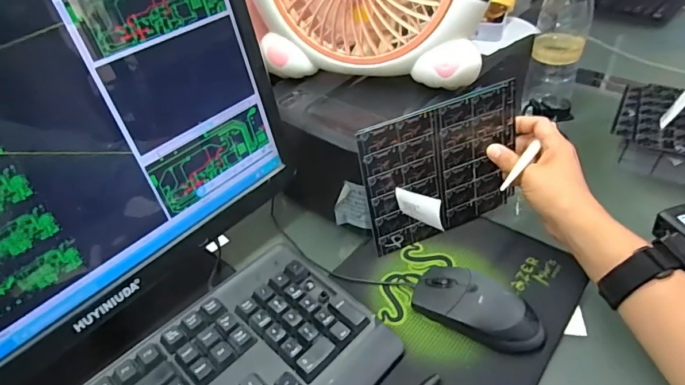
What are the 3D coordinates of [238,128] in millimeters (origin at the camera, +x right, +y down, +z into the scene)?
(-97, -60, 415)

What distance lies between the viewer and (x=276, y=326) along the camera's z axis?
0.38 m

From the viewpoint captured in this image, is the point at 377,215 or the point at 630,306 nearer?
the point at 630,306

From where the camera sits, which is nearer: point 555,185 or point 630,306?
point 630,306

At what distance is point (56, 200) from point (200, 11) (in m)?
0.36

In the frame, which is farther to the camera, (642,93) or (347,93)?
(642,93)

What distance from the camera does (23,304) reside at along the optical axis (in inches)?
12.41

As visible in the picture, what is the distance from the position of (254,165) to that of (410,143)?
0.509ft

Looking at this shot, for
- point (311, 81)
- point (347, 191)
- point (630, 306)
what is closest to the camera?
point (630, 306)

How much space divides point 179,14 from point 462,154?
0.29 m

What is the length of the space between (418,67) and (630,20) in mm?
721

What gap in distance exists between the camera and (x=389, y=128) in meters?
0.42

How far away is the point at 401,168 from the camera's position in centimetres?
44.1

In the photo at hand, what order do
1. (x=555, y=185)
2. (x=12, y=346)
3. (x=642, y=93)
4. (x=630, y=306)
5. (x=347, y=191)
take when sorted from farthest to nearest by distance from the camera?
(x=642, y=93) > (x=347, y=191) > (x=555, y=185) > (x=630, y=306) > (x=12, y=346)

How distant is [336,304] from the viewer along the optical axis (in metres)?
0.39

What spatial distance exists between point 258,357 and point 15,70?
2.042ft

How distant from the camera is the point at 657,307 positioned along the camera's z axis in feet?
1.12

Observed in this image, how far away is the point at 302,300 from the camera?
1.291ft

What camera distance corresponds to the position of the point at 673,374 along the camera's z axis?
1.094ft

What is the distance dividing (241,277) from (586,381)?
30.8 centimetres

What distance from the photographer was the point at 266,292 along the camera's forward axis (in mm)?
401

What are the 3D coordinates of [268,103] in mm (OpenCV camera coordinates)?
(-73, -87, 433)

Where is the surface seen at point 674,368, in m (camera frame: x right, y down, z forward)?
(0.248, 0.132, 0.332)
